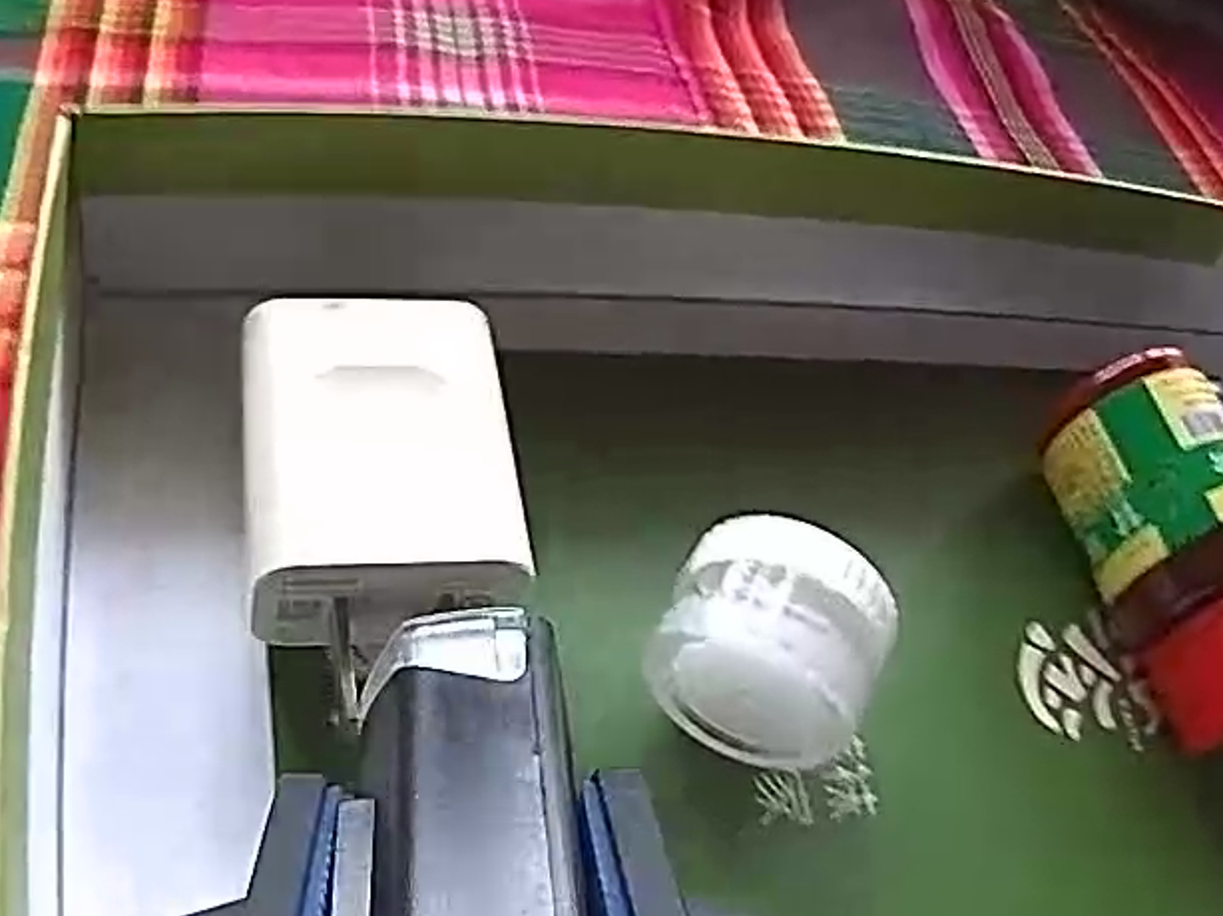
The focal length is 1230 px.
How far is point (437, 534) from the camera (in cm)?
13.7
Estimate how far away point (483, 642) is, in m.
0.122
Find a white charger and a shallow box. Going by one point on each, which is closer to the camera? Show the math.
White charger: at (383, 439), depth ≈ 14.4 cm
Shallow box: at (851, 170), depth ≈ 17.3 cm
Comparison: 14.4 < 17.3
Answer: white charger
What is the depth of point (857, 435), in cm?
18.5
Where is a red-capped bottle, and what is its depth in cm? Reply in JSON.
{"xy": [1180, 548], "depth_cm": 15.2}
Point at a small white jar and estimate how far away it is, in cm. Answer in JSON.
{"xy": [771, 638], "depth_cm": 13.3}
